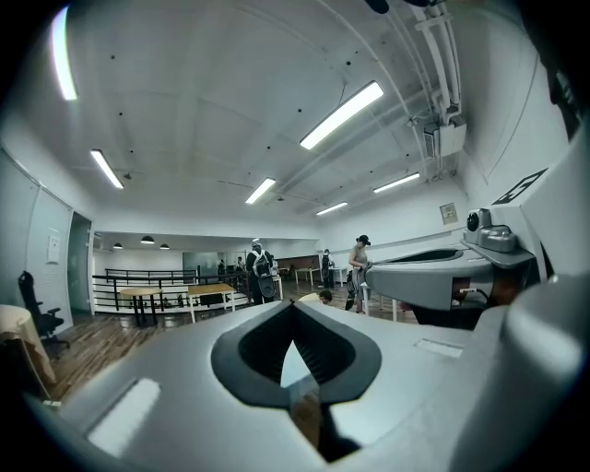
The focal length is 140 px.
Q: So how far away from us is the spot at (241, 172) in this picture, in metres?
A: 3.37 m
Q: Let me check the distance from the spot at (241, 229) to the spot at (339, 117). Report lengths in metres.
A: 4.02 m
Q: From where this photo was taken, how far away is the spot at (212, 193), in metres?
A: 3.98 m
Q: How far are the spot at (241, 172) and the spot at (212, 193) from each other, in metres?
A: 1.38 m
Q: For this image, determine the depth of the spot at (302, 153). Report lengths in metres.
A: 2.87 m
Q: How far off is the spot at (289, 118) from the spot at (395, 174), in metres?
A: 3.23 m
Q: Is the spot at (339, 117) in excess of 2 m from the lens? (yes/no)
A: no
